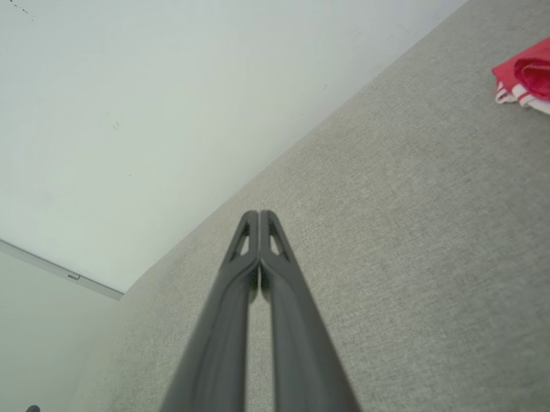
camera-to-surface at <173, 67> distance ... 0.542 m.
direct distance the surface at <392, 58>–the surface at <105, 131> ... 0.635 m.
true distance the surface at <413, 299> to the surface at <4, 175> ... 0.977 m.
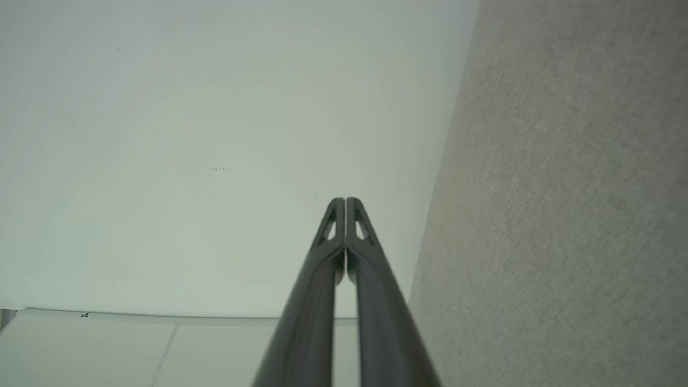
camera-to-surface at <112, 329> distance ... 0.853 m.
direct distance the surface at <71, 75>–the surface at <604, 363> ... 0.946 m.
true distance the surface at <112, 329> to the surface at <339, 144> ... 1.000 m.
